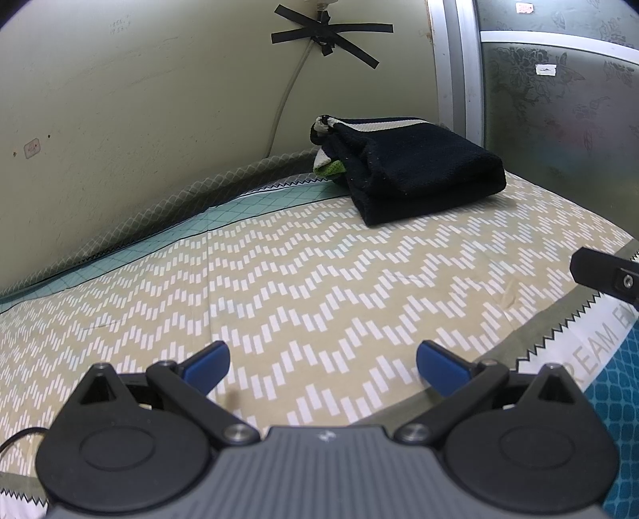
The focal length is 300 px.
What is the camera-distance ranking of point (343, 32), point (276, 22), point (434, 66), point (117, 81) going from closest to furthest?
point (117, 81)
point (276, 22)
point (343, 32)
point (434, 66)

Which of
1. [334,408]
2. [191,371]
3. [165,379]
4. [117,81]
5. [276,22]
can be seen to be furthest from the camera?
[276,22]

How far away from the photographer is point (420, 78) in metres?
0.48

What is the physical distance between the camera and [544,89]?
305mm

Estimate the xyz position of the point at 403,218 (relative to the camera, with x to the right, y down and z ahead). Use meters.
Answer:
(0.081, -0.055, 0.288)

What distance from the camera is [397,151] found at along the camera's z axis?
32.4cm

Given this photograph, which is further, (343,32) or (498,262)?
(343,32)

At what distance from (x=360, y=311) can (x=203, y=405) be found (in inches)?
5.29

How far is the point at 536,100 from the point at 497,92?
0.281 feet

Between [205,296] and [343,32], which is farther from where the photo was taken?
[343,32]

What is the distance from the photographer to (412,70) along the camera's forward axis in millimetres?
463

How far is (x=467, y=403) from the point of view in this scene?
0.220ft

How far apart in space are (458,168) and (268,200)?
0.802ft

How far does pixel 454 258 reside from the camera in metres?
0.22

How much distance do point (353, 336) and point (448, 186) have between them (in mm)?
205

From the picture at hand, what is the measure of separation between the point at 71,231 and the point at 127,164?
0.495 ft

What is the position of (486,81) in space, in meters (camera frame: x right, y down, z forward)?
(0.302, -0.357, 0.402)

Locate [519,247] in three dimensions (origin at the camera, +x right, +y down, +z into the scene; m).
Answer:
(0.176, -0.023, 0.224)

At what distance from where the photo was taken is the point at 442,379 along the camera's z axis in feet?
0.36

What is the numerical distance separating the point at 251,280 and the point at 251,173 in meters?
0.24

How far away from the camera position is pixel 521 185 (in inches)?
13.38

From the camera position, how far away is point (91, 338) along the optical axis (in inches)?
7.79
